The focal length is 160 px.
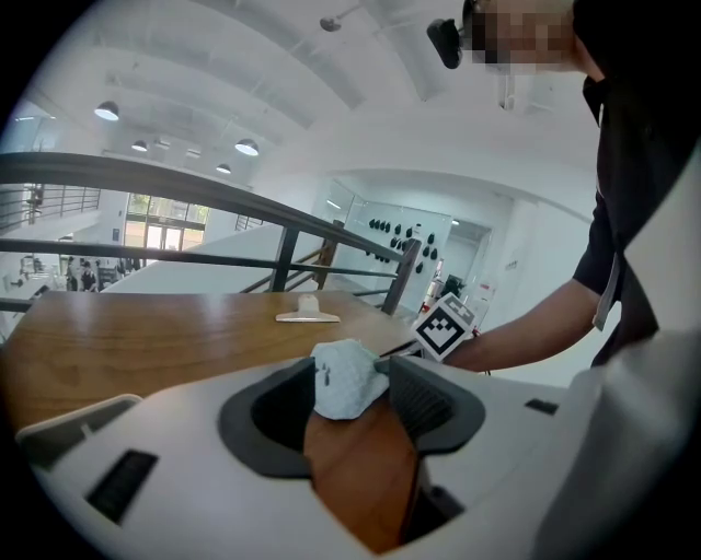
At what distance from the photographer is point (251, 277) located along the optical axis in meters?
1.99

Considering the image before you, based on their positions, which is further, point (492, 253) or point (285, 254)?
point (492, 253)

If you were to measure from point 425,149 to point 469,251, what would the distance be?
3.20 metres

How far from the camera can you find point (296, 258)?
2.43m

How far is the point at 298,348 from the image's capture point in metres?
0.31

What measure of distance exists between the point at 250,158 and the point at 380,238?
5032mm

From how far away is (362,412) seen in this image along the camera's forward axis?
20.3cm

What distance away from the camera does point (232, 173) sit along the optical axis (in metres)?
4.08

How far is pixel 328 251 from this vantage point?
9.120ft

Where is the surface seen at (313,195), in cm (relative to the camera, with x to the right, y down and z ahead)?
(-79.4, -175.1, 328.0)

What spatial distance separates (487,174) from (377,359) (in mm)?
2250

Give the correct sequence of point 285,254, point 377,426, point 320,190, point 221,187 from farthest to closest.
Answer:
point 320,190 > point 285,254 > point 221,187 > point 377,426

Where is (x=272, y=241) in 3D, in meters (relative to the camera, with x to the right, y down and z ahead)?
(-1.067, -0.481, 2.085)

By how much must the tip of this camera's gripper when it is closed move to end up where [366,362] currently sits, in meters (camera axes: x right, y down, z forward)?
(0.021, 0.108, 0.175)

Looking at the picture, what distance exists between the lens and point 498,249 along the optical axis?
2.58 m

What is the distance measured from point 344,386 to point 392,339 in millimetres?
295

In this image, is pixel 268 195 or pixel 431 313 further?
pixel 268 195

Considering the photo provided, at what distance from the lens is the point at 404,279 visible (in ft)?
6.58

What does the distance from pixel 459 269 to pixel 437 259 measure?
4.092 feet

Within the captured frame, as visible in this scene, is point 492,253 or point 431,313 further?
point 492,253

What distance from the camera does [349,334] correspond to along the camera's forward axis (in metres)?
0.42

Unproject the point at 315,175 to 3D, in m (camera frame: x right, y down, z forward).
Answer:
(-0.745, -2.168, 3.163)

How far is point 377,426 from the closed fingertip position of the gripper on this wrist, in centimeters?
18.0

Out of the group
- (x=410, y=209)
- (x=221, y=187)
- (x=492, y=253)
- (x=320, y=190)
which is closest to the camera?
(x=221, y=187)

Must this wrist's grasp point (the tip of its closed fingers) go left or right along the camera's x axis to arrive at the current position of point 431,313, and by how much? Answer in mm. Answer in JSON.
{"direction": "right", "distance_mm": 110}

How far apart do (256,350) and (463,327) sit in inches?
13.21

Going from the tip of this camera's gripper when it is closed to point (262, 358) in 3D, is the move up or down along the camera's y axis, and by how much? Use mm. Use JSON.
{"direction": "down", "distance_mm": 88}
